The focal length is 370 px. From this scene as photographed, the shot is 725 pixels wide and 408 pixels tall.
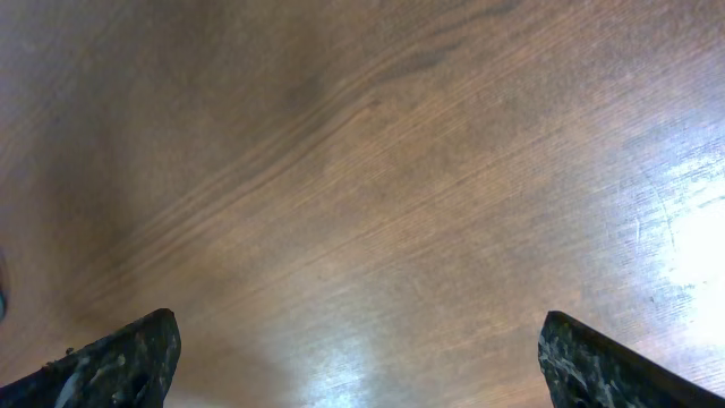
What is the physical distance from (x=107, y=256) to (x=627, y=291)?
17.69 inches

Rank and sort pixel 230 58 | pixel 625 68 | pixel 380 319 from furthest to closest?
pixel 380 319
pixel 230 58
pixel 625 68

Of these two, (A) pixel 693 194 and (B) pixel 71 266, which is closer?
(A) pixel 693 194

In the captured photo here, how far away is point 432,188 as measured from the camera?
25.0 centimetres

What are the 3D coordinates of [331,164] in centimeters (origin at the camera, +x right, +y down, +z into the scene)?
(-2.0, -2.7, 26.8)

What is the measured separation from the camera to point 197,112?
29.1cm

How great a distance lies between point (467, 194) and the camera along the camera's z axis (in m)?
0.244

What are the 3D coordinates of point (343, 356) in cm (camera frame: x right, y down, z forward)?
(-1.3, 13.2, 31.4)

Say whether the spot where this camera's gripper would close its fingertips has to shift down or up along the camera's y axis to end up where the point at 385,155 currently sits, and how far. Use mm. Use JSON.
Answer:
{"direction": "up", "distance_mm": 67}

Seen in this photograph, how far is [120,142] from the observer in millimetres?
324

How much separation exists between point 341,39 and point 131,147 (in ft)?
0.702

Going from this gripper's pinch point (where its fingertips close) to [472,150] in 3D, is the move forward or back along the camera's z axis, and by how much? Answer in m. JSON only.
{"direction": "forward", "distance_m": 0.140}

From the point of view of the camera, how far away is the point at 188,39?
27.5 cm

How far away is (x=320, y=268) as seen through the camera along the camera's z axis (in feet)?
0.970

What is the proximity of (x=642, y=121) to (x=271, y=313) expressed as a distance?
0.989ft

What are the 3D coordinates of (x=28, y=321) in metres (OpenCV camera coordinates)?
(-0.408, 0.147, 0.450)

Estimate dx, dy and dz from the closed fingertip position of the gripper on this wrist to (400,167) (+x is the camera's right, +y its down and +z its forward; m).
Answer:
(0.028, -0.059, 0.158)

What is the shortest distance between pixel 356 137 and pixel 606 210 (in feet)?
0.537

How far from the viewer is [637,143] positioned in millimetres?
206

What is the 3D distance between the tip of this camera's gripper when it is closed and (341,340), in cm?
23.1

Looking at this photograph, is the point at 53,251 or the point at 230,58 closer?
the point at 230,58

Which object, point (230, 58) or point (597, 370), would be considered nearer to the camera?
point (597, 370)

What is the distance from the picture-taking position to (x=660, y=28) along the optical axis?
0.190 meters

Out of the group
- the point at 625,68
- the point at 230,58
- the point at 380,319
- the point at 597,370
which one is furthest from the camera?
the point at 380,319

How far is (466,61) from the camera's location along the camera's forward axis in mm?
222

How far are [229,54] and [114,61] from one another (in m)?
0.113

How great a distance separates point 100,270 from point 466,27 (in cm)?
41.1
